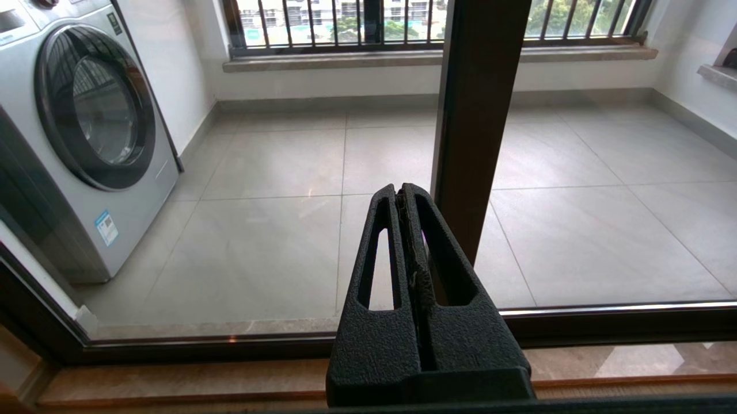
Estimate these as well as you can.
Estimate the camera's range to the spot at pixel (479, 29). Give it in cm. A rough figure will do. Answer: 41 cm, roughly.
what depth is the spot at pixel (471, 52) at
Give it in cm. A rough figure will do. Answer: Around 43 cm.
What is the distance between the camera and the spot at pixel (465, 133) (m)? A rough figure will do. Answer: I'd say 0.49 m.
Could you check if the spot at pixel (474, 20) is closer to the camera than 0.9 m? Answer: yes
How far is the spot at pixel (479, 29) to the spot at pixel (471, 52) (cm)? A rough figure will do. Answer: Just about 3 cm.
